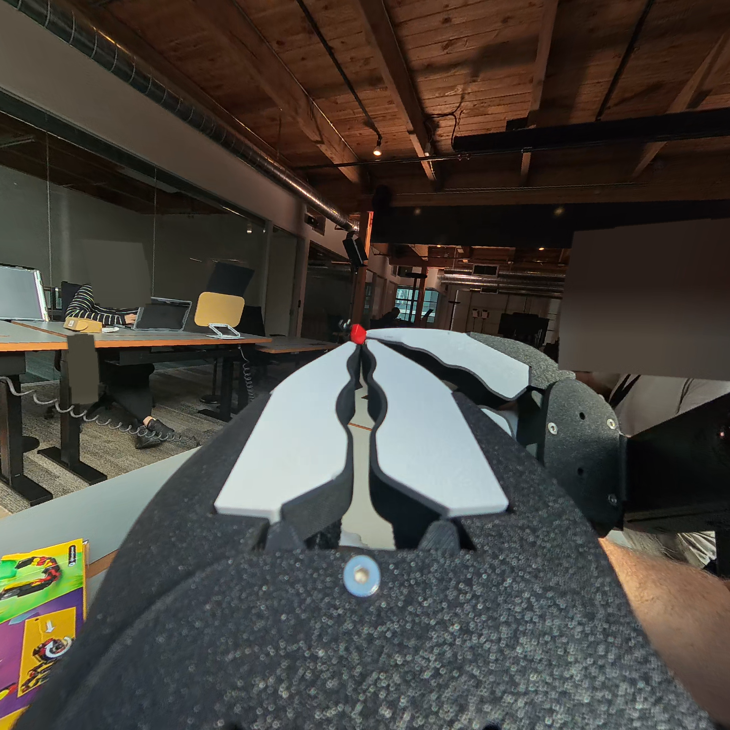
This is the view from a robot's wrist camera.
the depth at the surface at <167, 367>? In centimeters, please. roughly 420.6 cm
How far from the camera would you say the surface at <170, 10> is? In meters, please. roughly 2.702 m
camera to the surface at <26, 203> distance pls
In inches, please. roughly 104.3 in
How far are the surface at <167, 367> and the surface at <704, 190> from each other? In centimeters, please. roughly 716.6 cm
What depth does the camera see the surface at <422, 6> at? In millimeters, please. roughly 2390 mm
